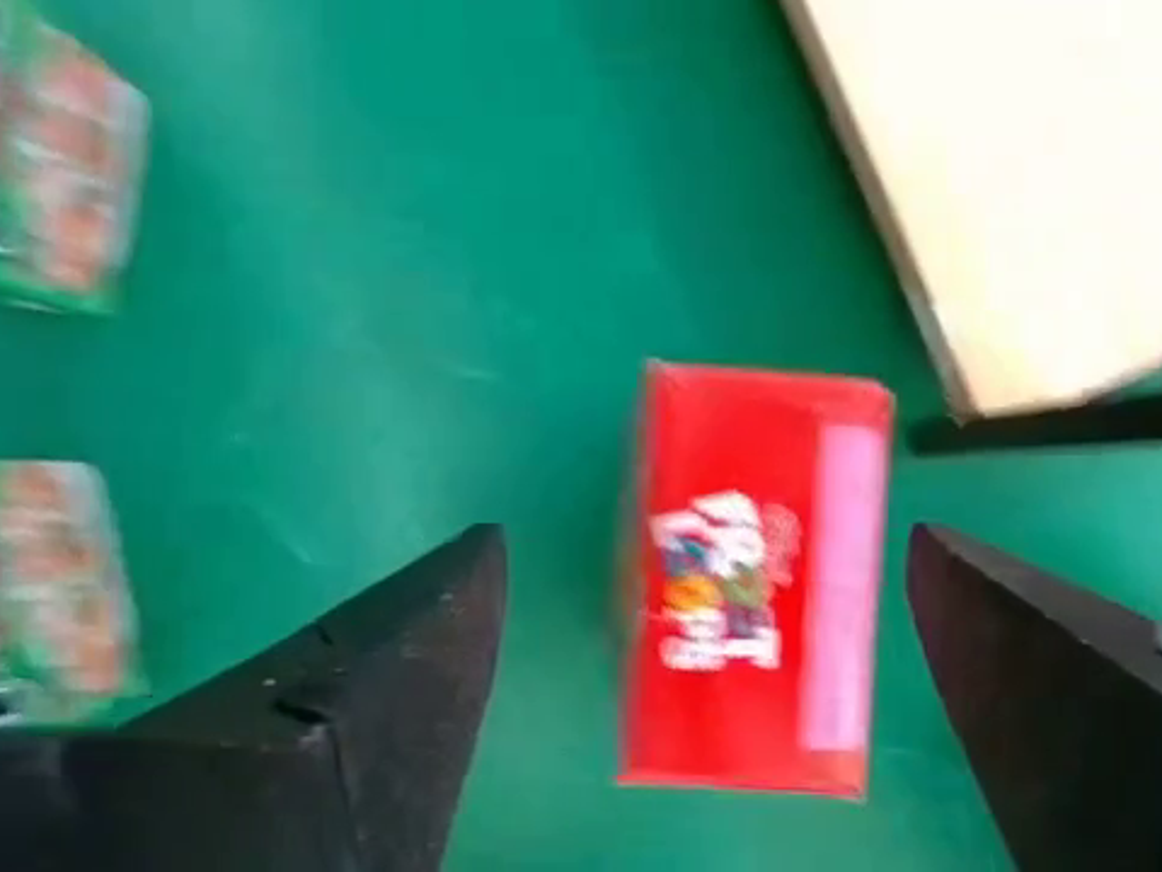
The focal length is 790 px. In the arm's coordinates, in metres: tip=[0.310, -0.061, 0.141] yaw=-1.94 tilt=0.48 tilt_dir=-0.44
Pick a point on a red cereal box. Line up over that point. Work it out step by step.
Red cereal box: pixel (756, 572)
Going straight down, the gripper lands at: (709, 558)
Gap right in the image ≈ 0.007 m
Gap up in the image ≈ -0.002 m
Image right, in the arm's axes = (cos(yaw), sin(yaw)) = (cos(-1.94), sin(-1.94)) = (-0.361, -0.933)
Image up, in the arm's axes = (-sin(yaw), cos(yaw)) = (0.933, -0.361)
Move = gap right × image right + gap up × image up = 0.007 × (-0.361, -0.933) + (-0.002) × (0.933, -0.361) = (-0.004, -0.006) m
New position = tip + move = (0.310, -0.061) + (-0.004, -0.006) = (0.306, -0.067) m
Length of the move = √((-0.004)² + (-0.006)²) = 0.007 m
Already lined up (within 0.02 m)? 0.007 < 0.02, so yes
